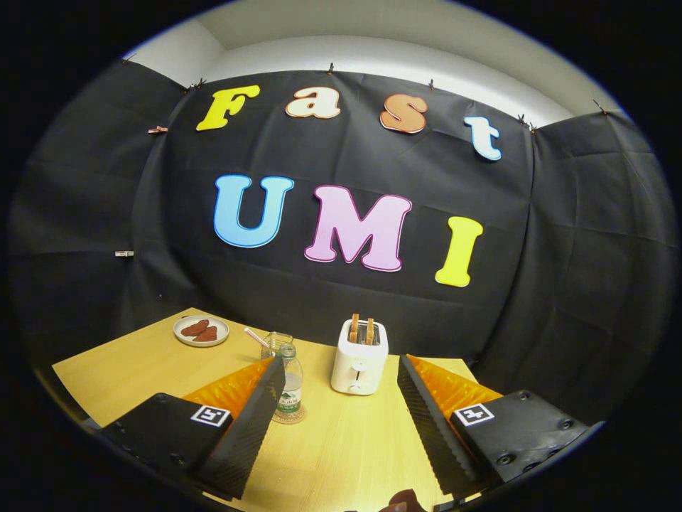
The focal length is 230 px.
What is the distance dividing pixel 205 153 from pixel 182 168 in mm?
144

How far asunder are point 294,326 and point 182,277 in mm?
575

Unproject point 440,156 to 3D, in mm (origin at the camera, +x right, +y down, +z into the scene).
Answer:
(377, -442, 755)

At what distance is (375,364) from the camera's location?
0.46 meters

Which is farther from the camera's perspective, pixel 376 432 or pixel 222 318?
pixel 222 318

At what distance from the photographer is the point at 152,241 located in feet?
2.71

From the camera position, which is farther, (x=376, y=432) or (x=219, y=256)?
(x=219, y=256)

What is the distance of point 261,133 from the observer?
0.78 m

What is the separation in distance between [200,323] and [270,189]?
0.61 meters

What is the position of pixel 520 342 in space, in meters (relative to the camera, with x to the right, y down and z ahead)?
(0.747, 0.402, 0.688)

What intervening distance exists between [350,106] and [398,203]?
51.3 cm

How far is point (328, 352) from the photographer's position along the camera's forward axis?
0.64 m

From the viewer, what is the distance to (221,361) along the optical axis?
53.7 centimetres

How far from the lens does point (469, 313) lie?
792mm

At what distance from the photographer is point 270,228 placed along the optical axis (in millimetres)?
807

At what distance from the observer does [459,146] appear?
0.75 meters
